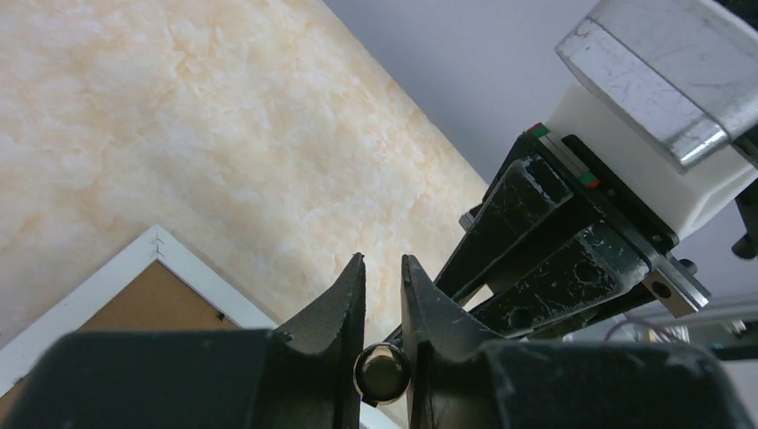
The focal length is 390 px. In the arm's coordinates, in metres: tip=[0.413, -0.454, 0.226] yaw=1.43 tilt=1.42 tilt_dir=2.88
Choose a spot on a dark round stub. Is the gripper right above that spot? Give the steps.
Dark round stub: at (383, 366)
Going straight down, the gripper lands at: (385, 264)
Offset right in the picture ≈ -0.020 m
Offset up in the picture ≈ -0.041 m
Picture right, in the arm's axes = (cos(yaw), sin(yaw)) = (cos(1.43), sin(1.43)) = (0.140, 0.990)
Picture up, in the arm's axes = (-sin(yaw), cos(yaw)) = (-0.990, 0.140)
Move = offset right × picture right + offset up × picture up = -0.020 × (0.140, 0.990) + (-0.041) × (-0.990, 0.140) = (0.038, -0.026) m
New position = tip + move = (0.413, -0.454) + (0.038, -0.026) = (0.451, -0.480) m
Distance to move = √(0.038² + (-0.026)²) = 0.046 m
Lined up (within 0.02 m)? 0.046 ≥ 0.02, so no
